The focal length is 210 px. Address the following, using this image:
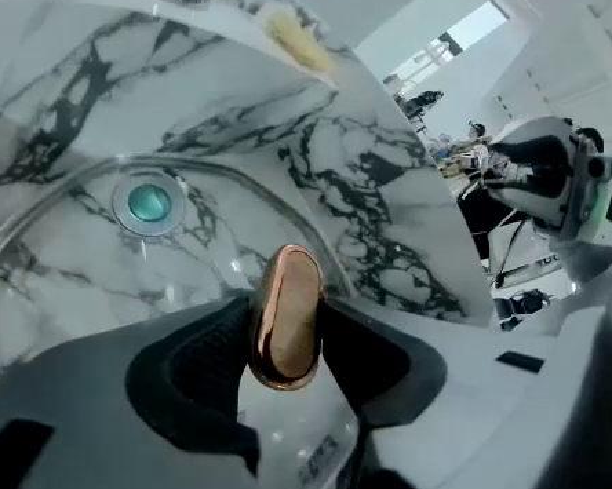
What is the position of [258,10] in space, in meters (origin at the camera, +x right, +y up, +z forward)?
(-0.038, 0.213, 0.113)

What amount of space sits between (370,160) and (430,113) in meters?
4.449

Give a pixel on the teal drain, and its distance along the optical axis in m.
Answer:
(148, 203), 0.140 m

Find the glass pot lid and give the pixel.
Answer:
[105, 267]

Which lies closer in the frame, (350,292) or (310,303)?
(310,303)

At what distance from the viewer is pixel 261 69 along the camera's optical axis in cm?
11.4

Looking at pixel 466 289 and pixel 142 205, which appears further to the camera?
pixel 466 289

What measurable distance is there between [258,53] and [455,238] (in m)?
0.262

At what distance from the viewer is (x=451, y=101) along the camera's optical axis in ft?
9.655

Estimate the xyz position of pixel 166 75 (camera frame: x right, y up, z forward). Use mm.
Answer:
(-80, 95, 78)

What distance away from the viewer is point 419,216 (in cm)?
22.8

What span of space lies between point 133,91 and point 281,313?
0.488ft

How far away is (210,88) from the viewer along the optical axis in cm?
10.8

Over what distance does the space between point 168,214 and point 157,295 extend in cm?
6.8

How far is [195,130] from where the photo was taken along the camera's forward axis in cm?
14.4

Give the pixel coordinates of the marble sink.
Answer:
(22, 84)

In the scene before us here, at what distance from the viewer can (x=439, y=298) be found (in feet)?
0.825

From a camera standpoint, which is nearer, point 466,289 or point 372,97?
point 372,97

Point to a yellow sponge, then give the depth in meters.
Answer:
[298,42], 0.141 meters

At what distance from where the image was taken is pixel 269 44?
11.0 cm

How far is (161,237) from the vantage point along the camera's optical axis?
0.470 ft
